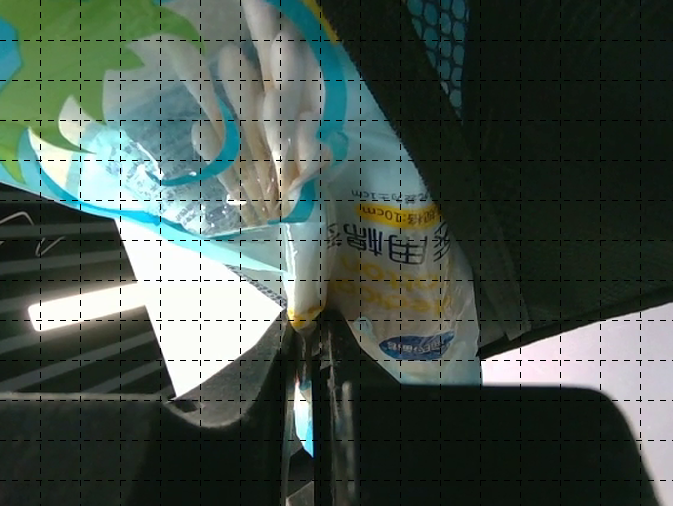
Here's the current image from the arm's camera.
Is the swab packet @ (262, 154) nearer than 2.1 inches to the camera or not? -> No
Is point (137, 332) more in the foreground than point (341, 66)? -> No
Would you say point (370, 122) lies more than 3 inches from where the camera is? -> Yes
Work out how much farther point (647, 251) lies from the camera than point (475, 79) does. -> The distance from the camera to point (647, 251) exceeds that to point (475, 79) by 1.6 inches.
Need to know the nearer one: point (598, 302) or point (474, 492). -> Looking at point (598, 302) and point (474, 492), what sits nearer the lens is point (474, 492).
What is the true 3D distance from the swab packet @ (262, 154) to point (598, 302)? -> The straight-line distance between the swab packet @ (262, 154) and point (598, 302) is 6.4 inches.
